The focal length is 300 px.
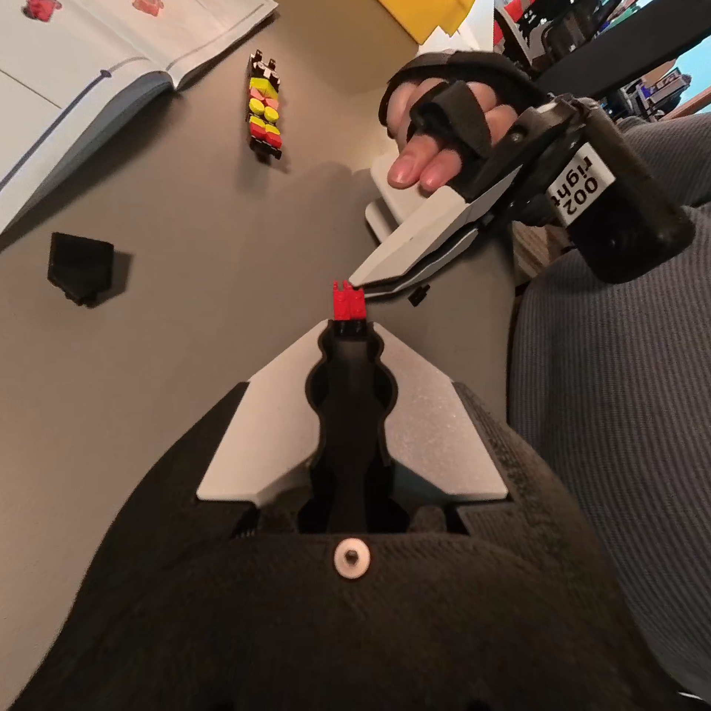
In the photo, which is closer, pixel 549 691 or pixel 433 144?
pixel 549 691

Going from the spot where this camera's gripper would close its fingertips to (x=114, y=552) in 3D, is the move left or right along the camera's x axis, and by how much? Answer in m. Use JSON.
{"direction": "left", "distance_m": 0.044}

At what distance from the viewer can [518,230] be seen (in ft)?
1.193

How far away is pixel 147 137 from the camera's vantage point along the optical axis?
134 mm

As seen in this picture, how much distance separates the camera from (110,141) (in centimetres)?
12.5

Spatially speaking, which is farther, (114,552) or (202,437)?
(202,437)

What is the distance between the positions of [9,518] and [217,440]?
0.211 feet

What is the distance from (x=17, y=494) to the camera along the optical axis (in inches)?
3.30

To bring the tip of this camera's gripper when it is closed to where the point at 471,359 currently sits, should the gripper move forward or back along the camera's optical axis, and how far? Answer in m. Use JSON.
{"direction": "forward", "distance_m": 0.076}

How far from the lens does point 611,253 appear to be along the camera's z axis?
178 millimetres

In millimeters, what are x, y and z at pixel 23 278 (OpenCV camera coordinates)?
(-108, -25, 97)

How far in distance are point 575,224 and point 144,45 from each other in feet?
0.836

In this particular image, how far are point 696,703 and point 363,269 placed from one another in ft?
1.079

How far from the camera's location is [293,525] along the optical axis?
0.190 feet

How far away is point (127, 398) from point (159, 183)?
0.095m

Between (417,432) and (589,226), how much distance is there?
0.638 feet

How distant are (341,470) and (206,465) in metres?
0.083

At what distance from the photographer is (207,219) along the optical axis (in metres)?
0.140

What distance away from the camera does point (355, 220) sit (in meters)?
0.199

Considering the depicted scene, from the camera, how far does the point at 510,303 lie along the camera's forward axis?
29.4 centimetres

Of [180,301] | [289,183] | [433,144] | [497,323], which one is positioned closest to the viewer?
[180,301]

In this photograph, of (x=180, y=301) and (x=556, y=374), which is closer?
(x=180, y=301)

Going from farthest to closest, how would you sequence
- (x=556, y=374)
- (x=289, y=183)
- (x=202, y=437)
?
(x=556, y=374)
(x=289, y=183)
(x=202, y=437)

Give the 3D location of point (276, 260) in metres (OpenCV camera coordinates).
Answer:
(-0.041, -0.049, 0.155)

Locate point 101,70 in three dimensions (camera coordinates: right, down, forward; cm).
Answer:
(-9.4, -10.6, 11.1)

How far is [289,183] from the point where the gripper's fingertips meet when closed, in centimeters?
9.7

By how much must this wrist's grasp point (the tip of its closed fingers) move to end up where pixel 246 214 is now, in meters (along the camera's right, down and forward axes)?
(-0.056, -0.057, 0.000)
